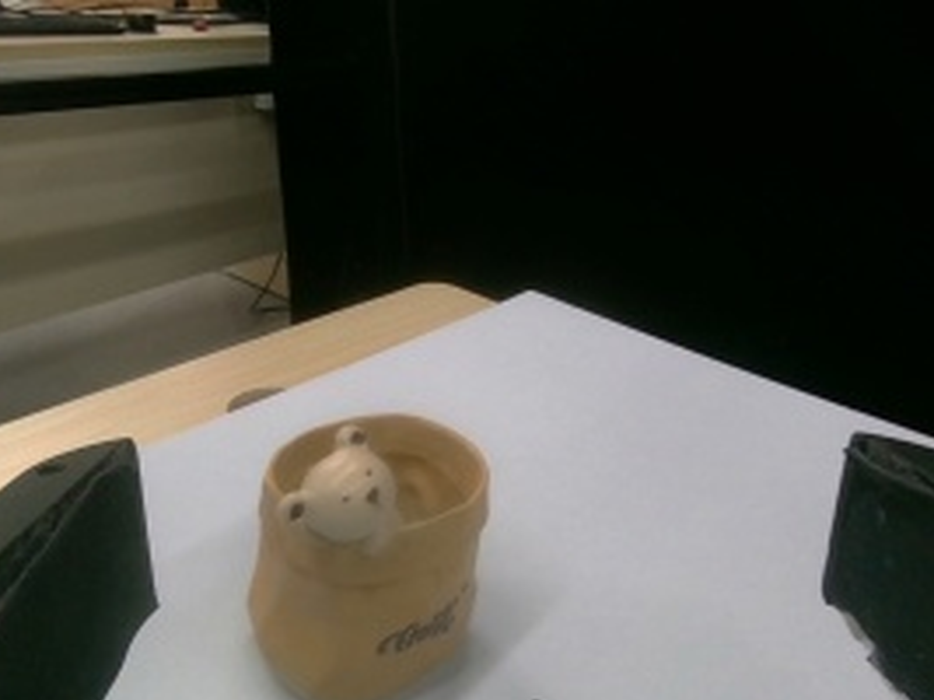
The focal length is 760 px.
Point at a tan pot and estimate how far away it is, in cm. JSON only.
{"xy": [358, 610], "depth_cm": 23.5}
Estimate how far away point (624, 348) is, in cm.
52.4
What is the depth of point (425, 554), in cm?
23.4
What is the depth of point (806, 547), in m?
0.35
